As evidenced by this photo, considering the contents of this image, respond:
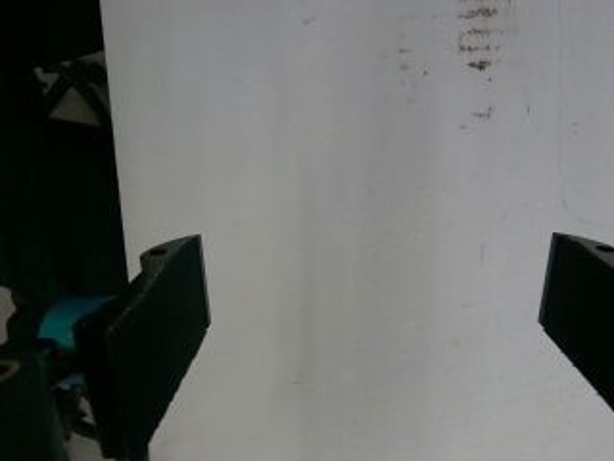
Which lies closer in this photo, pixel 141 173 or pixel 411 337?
pixel 141 173

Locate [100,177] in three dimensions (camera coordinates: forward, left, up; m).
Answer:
(0.370, 0.179, 0.046)

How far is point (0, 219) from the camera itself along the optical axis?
1.129ft

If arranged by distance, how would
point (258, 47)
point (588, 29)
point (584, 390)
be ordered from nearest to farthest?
1. point (258, 47)
2. point (588, 29)
3. point (584, 390)

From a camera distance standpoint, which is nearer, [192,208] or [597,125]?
[192,208]

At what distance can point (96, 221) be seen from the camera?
1.203ft

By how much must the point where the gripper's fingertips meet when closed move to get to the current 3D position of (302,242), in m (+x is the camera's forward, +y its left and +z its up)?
(0.166, 0.018, 0.000)

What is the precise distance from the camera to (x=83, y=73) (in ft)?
2.53

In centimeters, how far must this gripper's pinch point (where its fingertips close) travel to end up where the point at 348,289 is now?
17.6

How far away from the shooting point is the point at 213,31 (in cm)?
25.7

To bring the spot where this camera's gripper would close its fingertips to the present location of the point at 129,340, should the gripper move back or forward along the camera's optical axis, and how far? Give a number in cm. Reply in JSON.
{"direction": "back", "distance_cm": 3.9}

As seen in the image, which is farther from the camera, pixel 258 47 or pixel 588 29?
pixel 588 29

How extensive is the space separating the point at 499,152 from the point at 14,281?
40.3 cm

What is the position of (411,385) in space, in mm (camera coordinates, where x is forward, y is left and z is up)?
(298, -76, -112)

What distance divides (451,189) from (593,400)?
0.691 feet

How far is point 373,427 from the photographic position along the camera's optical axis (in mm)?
298

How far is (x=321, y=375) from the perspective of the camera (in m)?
0.29

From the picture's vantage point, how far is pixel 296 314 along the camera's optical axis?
0.28m

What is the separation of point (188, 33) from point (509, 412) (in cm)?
34.8

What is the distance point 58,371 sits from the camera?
0.07m

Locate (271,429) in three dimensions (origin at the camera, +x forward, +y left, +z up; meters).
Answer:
(0.289, 0.024, -0.138)

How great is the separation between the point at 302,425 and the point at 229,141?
0.20 m

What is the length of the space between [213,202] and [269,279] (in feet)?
0.20

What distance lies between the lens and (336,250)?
0.920 ft

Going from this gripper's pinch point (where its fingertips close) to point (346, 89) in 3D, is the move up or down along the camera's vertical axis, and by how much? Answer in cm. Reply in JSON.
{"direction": "up", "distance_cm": 10.0}

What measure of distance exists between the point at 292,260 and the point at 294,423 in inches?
4.56

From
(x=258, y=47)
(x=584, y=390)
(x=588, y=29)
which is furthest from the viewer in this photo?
(x=584, y=390)
